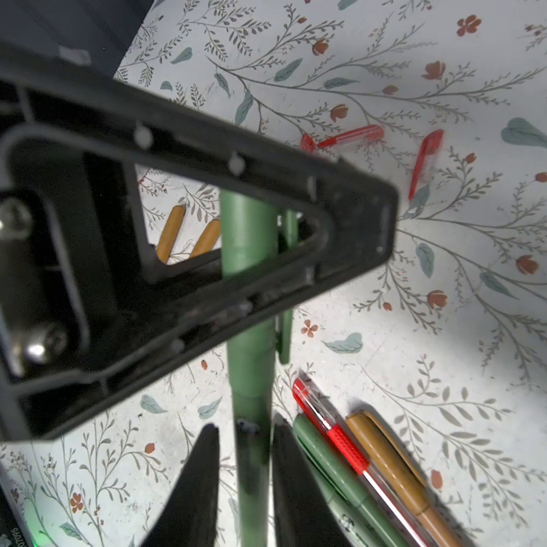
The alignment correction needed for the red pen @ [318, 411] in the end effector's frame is 4.7 centimetres to the right and 9.0 centimetres down.
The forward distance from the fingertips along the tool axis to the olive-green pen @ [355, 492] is 5.0 centimetres.
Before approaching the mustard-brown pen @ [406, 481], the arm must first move 9.2 centimetres to the right and 9.7 centimetres down.
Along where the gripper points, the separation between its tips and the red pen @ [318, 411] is 8.7 centimetres.
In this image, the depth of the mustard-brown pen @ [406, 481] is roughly 18.0 centimetres.
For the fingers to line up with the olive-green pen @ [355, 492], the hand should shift 6.5 centimetres to the right.
